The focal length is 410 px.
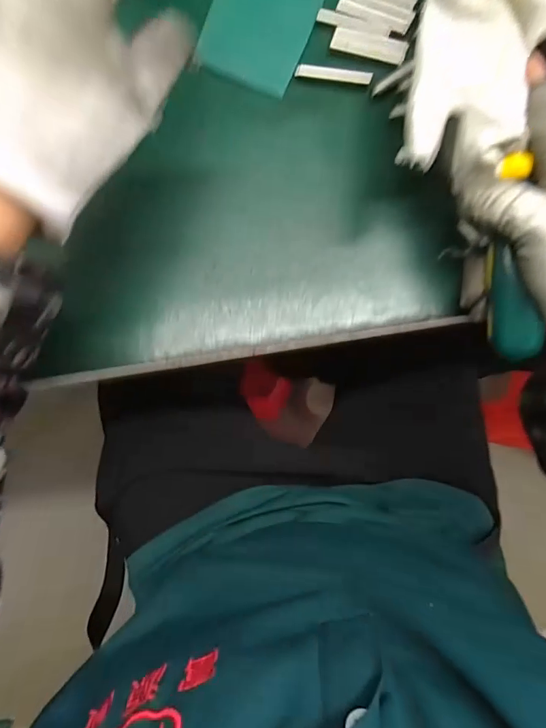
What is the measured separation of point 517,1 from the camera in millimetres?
193

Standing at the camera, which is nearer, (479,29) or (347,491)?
(479,29)

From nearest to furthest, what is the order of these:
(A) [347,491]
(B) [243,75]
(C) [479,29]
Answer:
(C) [479,29] → (B) [243,75] → (A) [347,491]

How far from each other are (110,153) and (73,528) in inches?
15.94

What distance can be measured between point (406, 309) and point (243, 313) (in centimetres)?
10.1

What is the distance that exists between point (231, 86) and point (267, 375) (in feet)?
0.876

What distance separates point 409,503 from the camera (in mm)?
346

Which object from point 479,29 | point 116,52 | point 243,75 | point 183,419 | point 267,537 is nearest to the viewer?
point 116,52

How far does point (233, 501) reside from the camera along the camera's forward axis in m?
0.374

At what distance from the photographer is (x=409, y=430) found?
1.366ft

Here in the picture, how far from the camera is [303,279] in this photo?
0.846 ft

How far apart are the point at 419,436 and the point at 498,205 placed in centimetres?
25.7

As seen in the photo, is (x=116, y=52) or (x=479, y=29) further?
(x=479, y=29)

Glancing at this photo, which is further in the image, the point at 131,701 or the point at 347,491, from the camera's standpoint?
the point at 347,491

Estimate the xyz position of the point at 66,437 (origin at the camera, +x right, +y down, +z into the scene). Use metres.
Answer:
(-0.218, 0.077, 0.437)

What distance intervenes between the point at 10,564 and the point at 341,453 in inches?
13.13

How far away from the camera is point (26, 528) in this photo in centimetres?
40.0

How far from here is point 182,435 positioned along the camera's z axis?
417 mm

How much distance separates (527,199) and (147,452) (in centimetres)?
35.5

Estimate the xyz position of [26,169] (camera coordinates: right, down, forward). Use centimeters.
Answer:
(-8.3, -6.6, 14.0)

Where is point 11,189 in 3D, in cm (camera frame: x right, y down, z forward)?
(-8.9, -5.9, 14.1)

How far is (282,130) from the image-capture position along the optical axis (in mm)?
268

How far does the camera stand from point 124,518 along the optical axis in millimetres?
378
